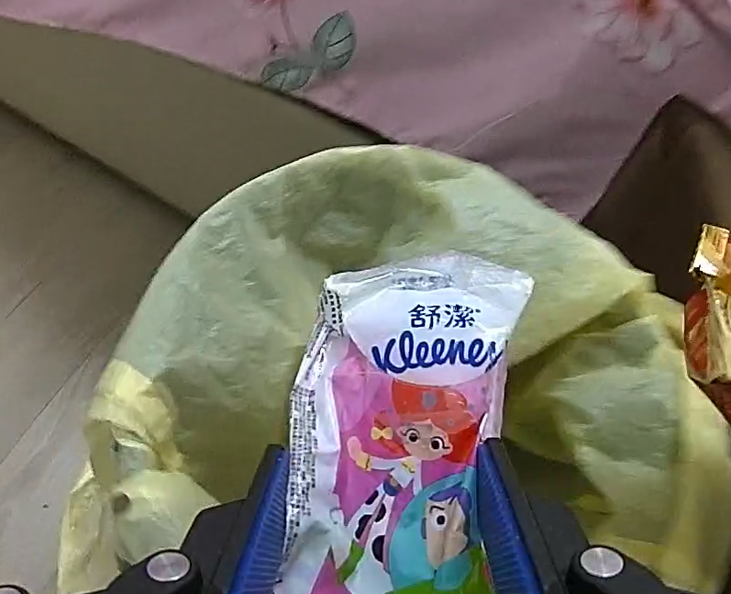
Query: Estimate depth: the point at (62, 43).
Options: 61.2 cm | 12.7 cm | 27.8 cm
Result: 61.2 cm
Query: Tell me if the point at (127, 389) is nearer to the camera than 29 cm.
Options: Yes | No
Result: Yes
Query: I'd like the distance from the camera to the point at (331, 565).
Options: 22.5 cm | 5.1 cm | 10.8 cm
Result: 10.8 cm
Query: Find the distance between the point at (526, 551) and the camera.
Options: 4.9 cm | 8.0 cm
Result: 8.0 cm
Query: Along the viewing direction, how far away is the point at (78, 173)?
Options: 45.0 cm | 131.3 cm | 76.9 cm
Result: 76.9 cm
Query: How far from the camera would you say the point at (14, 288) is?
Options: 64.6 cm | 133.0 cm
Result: 64.6 cm
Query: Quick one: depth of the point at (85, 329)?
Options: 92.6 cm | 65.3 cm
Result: 65.3 cm
